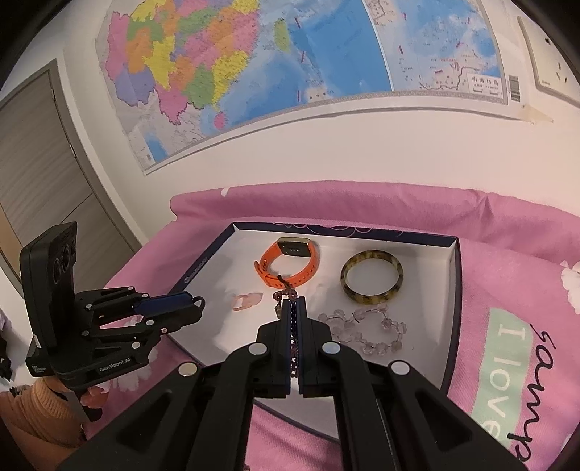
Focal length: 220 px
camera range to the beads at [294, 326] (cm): 9.9
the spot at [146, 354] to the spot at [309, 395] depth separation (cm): 5.8
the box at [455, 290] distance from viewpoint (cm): 14.4
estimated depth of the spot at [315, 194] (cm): 30.8
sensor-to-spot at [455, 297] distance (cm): 13.8
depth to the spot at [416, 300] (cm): 17.0
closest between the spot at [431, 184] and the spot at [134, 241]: spot at [431, 184]
